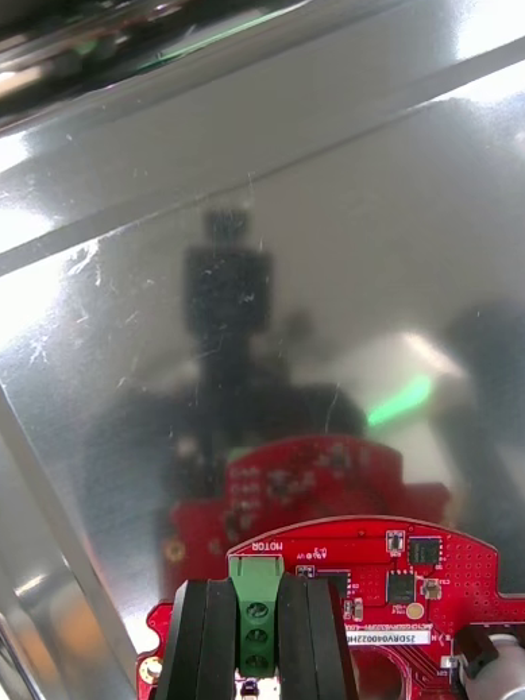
**How far from the camera would you say the red board at <405, 572> is (centimeters)? Tell me briefly.**
Maybe 11.8 cm.

**Tell me how far into the scene the capacitor at <516, 699> sits, measured from the camera. Use centimeters. Tell me briefly.**
Close to 10.2 cm.

**Is the surface at <257, 530> more remote from the camera than the surface at <477, 685>? Yes or no?**
yes

